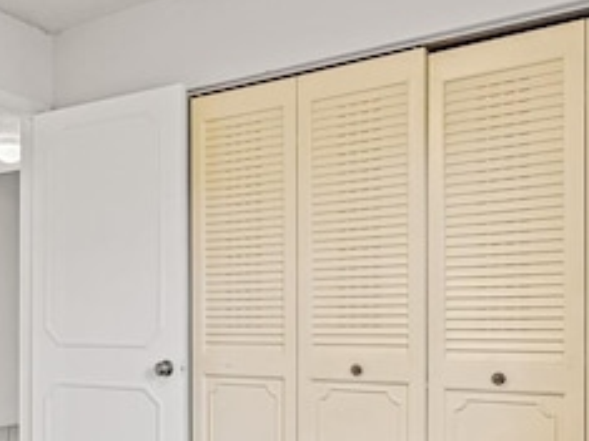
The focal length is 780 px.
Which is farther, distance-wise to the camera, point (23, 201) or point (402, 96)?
point (23, 201)

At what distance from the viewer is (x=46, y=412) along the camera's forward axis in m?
3.14

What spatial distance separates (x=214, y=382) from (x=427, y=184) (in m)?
1.04

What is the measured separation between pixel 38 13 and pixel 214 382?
5.60 feet

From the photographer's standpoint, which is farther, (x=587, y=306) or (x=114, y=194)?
(x=114, y=194)

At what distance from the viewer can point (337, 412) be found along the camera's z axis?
2769 millimetres

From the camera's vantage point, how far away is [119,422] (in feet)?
9.87

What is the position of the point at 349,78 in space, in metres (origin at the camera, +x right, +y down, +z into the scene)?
(0.16, -0.47, 2.91)

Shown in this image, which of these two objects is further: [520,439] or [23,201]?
[23,201]

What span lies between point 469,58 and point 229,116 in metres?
0.85

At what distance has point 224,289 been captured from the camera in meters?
3.00

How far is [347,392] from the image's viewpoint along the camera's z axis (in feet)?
9.07

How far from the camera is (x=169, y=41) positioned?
3230 millimetres

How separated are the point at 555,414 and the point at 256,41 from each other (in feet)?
5.37

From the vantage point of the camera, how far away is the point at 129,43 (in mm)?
3324

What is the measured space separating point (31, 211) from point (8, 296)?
160 inches

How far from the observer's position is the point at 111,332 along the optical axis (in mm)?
3058

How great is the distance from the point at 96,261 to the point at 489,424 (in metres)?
1.58

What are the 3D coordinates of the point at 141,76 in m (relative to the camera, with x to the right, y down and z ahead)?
(-0.64, -0.59, 3.27)

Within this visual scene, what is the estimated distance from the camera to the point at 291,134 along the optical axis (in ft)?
9.75

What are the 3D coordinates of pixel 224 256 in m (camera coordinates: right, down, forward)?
(-0.28, 0.14, 3.02)
